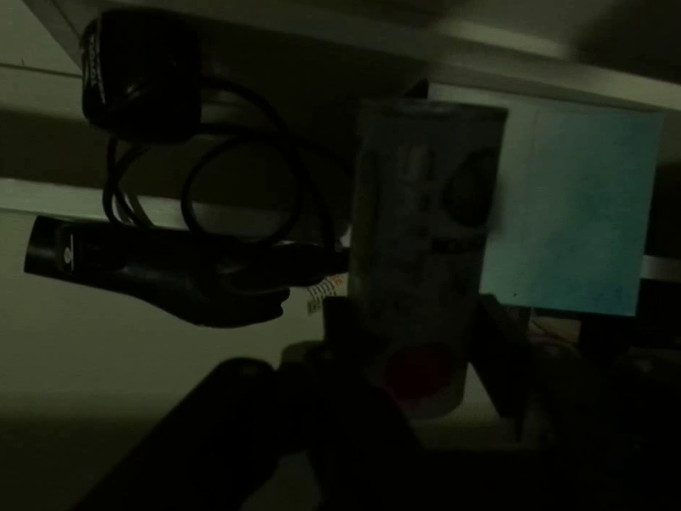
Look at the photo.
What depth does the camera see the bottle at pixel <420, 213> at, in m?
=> Roughly 0.14 m.
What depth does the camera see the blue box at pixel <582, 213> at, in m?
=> Roughly 0.28 m.
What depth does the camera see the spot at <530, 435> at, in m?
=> Roughly 0.12 m.
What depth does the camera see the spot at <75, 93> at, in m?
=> Roughly 0.55 m.
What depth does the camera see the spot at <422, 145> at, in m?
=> Roughly 0.13 m.
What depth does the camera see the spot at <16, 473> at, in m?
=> Roughly 0.58 m.
